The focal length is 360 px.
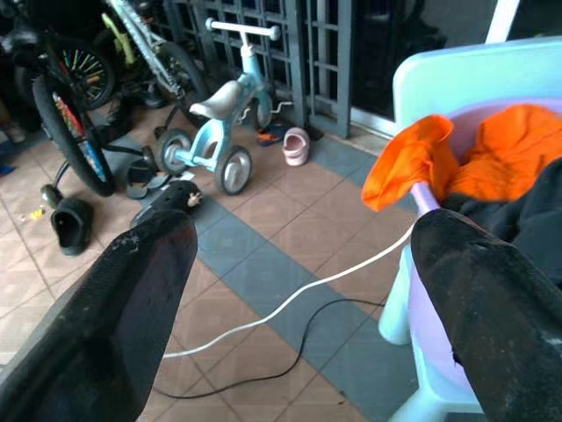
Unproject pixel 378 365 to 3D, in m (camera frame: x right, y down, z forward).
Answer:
(0.221, 0.358, 0.829)

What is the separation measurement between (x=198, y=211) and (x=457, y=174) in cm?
94.8

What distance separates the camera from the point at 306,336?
2.929 feet

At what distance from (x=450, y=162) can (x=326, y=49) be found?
3.239 feet

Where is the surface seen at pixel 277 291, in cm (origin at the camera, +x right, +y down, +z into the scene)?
(-1.6, 21.8, 98.1)

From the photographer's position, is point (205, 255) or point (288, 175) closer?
point (205, 255)

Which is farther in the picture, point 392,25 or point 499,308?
point 392,25

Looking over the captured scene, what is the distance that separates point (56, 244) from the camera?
45.89 inches

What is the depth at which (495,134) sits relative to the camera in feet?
1.502

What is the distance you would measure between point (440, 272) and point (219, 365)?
883 millimetres

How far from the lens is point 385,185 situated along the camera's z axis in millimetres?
375

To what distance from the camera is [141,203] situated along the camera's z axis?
125.4 centimetres

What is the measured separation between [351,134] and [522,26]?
24.32 inches

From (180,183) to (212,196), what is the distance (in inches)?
4.84

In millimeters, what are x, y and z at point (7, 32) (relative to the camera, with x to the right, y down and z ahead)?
(-932, -610, 1189)

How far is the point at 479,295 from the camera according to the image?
7.0cm

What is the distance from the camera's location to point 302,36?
1.233 metres

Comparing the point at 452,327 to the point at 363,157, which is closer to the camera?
the point at 452,327

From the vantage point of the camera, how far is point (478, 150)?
46.1cm

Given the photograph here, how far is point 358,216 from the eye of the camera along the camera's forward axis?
1121mm

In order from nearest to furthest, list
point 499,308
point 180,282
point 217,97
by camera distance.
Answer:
1. point 499,308
2. point 180,282
3. point 217,97

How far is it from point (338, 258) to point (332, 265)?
30 millimetres

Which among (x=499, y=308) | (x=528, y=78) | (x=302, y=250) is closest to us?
(x=499, y=308)
